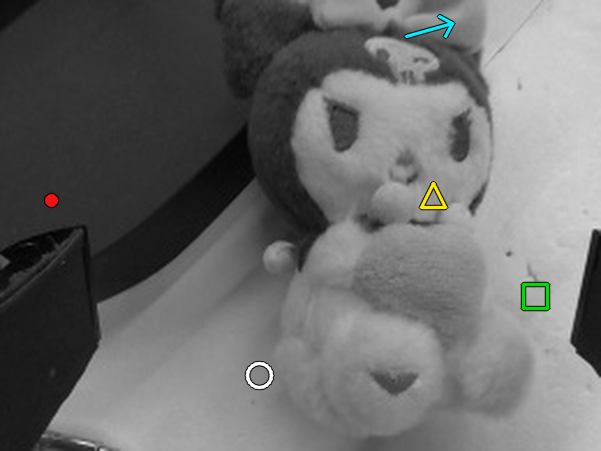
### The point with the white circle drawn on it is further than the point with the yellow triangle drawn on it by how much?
approx. 3.2 centimetres

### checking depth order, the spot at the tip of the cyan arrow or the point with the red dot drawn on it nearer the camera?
the spot at the tip of the cyan arrow

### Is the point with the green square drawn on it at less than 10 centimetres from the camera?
no

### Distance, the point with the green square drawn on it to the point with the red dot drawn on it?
approx. 16.3 centimetres

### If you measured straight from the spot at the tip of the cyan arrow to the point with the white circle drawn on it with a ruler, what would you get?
approx. 11.2 centimetres

